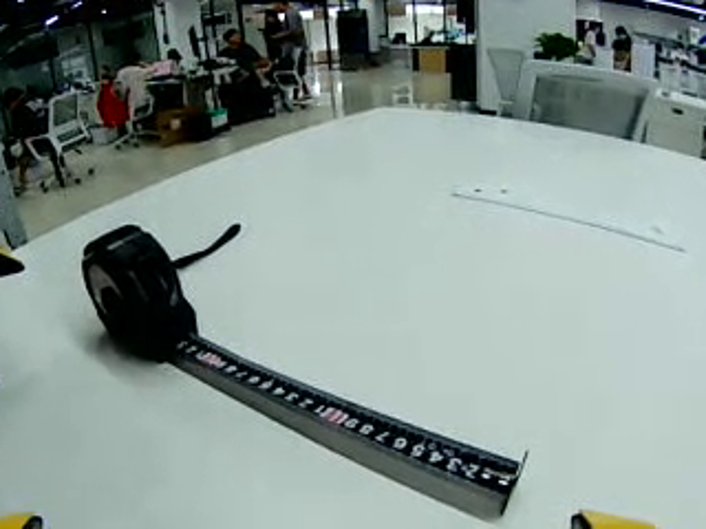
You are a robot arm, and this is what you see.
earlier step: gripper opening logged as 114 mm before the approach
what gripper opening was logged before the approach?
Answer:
114 mm
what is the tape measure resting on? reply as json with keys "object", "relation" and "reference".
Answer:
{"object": "tape measure", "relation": "on", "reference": "white table"}
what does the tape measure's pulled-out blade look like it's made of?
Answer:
metal
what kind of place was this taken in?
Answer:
an open office
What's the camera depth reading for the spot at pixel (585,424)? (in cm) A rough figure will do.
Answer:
Around 24 cm.
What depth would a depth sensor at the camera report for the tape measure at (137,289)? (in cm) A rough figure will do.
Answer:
Looks like 29 cm.
